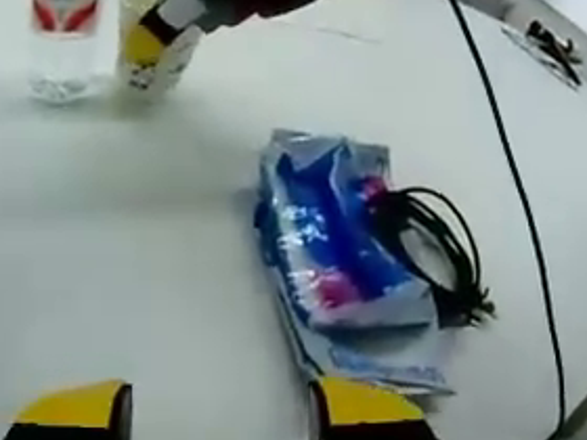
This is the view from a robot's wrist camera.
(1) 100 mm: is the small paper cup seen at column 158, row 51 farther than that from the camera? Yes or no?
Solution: yes
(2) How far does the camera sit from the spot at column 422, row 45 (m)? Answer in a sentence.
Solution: The depth of the spot at column 422, row 45 is 0.756 m.
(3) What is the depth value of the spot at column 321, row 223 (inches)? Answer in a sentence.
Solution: From the lens, the spot at column 321, row 223 is about 11.2 in away.
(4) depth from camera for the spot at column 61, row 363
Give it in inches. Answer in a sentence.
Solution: The camera sees the spot at column 61, row 363 at a depth of 7.3 in.
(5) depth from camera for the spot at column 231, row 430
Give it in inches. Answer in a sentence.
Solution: The spot at column 231, row 430 lies at roughly 7.9 in from the camera.
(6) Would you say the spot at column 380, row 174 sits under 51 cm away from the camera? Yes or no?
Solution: yes
